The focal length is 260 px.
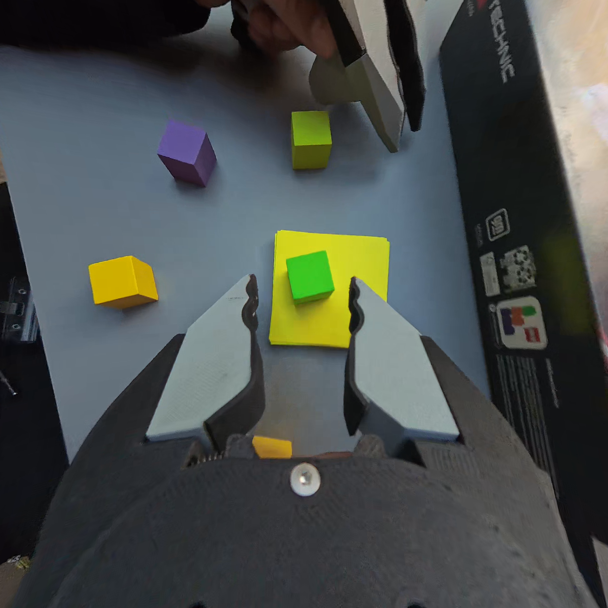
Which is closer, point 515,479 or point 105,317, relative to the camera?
point 515,479

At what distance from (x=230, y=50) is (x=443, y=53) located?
6.82 inches

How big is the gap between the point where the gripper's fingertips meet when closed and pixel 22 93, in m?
0.254

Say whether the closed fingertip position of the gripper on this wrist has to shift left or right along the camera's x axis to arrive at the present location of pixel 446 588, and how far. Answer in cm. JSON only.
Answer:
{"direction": "right", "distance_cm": 2.2}

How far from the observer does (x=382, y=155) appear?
20.1 cm

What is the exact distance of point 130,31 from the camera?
186 mm

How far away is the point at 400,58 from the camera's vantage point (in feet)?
0.555

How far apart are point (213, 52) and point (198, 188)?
117 mm

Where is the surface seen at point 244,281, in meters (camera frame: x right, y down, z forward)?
(-0.029, -0.011, 0.127)

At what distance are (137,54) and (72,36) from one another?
0.137 ft

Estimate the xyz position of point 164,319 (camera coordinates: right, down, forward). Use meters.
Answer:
(-0.095, 0.011, 0.174)

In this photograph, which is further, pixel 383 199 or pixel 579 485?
pixel 383 199

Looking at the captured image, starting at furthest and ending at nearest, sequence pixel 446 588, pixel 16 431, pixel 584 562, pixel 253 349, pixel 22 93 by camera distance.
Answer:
1. pixel 16 431
2. pixel 22 93
3. pixel 584 562
4. pixel 253 349
5. pixel 446 588

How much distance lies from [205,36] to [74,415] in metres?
0.297

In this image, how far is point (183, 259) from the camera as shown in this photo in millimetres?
181

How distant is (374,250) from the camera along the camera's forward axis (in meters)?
0.181

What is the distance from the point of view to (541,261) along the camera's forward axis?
0.140 m

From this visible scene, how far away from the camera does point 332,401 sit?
174 mm

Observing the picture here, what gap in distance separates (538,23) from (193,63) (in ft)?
0.742

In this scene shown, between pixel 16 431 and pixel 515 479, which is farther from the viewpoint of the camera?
pixel 16 431

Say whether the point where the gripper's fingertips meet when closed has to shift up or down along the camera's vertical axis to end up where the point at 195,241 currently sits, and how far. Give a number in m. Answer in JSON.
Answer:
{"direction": "up", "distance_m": 0.031}

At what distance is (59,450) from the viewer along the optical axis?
0.281 meters

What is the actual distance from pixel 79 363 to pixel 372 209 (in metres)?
0.230

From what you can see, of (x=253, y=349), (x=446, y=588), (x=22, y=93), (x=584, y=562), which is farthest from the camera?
(x=22, y=93)

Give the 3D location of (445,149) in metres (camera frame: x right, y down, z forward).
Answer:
(0.113, -0.124, 0.205)

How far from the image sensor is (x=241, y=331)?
9.3 cm

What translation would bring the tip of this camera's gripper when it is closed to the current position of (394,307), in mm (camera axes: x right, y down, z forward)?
(66, 16, 33)
